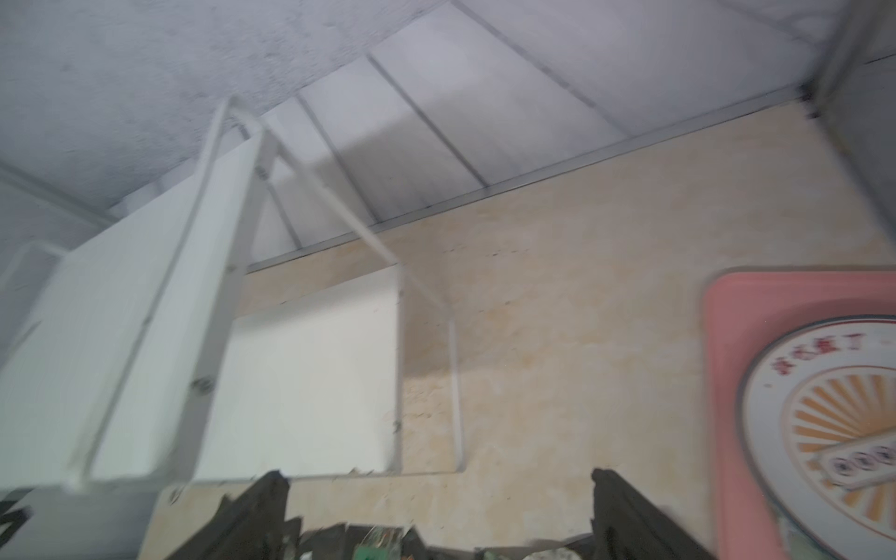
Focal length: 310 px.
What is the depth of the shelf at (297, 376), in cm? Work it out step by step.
True size ≈ 19.0 cm
Opposite edges: (294, 301), (301, 476)
Size in pixels = √((301 - 294)² + (476 - 301)²) = 175 px
Distance from the camera = focal length · true size / size in pixels = 310 · 19.0 / 175 = 33.7 cm
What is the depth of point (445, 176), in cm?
55.8
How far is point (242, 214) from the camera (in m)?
0.180
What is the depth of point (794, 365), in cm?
28.3
